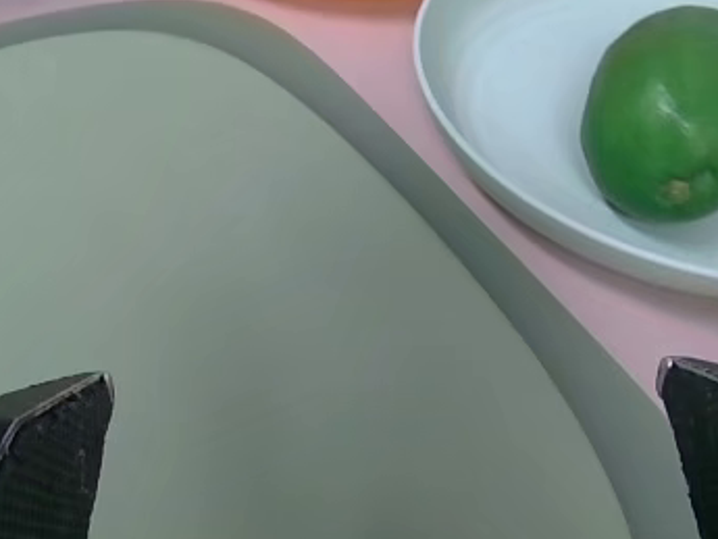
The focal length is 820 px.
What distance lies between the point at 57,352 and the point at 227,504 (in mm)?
65

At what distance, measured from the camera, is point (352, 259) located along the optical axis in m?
0.246

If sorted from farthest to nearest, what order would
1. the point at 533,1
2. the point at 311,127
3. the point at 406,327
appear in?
the point at 533,1
the point at 311,127
the point at 406,327

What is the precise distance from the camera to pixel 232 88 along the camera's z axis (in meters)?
0.294

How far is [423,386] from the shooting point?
21.8cm

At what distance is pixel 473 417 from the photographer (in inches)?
8.37

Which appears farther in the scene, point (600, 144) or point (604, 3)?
point (604, 3)

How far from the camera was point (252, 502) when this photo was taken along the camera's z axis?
0.628 feet

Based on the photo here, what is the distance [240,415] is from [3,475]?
0.141 metres

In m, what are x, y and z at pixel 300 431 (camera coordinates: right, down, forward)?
(-0.015, 0.041, 0.206)

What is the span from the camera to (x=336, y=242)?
25.0cm

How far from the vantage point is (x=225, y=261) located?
24.2 cm

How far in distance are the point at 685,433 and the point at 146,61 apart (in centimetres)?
25.3

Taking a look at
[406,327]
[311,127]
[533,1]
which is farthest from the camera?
[533,1]

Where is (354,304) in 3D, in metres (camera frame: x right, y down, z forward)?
(-0.001, 0.010, 0.235)

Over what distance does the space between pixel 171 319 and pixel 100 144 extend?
7.8 cm

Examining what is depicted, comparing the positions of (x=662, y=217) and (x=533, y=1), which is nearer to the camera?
(x=662, y=217)

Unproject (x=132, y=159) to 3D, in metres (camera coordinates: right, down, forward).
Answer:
(-0.074, -0.036, 0.268)

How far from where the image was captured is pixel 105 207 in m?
0.253

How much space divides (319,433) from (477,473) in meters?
0.041

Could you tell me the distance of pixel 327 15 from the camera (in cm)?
33.3

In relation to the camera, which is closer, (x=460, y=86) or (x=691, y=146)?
(x=691, y=146)

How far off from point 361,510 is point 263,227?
97 mm
